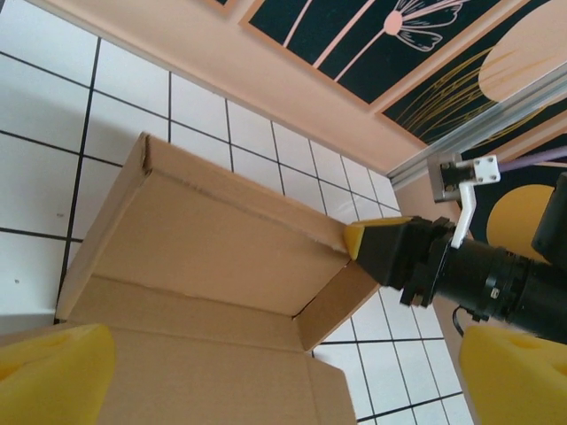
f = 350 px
Compare the depth of point (394, 363) and point (38, 348). Which is farther?
=> point (394, 363)
Which is further into the scene, point (549, 180) or point (320, 411)?
=> point (549, 180)
Between point (244, 135) and point (549, 180), how far is it? I need it in centimeters. Number only.
=> 62.2
